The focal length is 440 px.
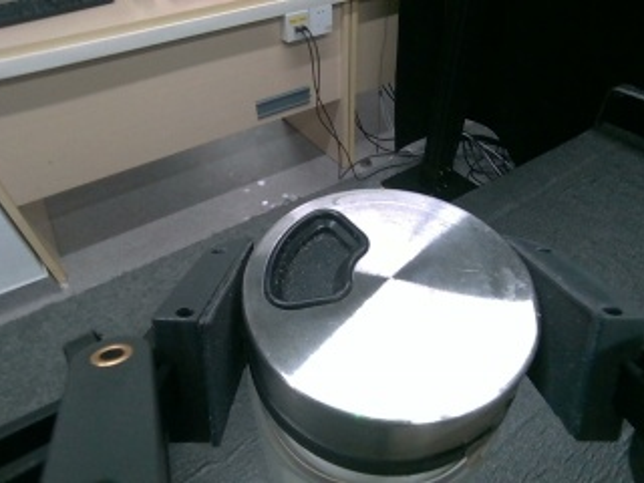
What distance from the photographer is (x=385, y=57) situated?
1.719 metres

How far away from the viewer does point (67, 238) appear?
1622 millimetres

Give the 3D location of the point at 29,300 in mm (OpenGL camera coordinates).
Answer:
(-977, -198, -1468)

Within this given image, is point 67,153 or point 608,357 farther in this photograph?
point 67,153

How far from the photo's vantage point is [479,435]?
80 millimetres

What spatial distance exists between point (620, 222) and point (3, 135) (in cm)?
144.5

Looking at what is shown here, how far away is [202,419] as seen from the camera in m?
0.082

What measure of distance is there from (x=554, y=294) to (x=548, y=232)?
0.551 meters

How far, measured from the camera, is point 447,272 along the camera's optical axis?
94mm

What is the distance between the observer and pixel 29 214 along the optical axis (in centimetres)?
142.4

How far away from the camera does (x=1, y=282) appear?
1.432 meters

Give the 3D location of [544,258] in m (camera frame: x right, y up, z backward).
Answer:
(0.053, -0.004, -0.104)

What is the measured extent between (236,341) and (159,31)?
1.357 meters

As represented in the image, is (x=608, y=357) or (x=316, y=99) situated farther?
(x=316, y=99)

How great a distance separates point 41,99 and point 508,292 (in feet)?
4.667

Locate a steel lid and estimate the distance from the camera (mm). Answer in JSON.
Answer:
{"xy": [391, 310], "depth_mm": 87}

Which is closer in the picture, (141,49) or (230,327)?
(230,327)

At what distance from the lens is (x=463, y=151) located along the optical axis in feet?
5.183
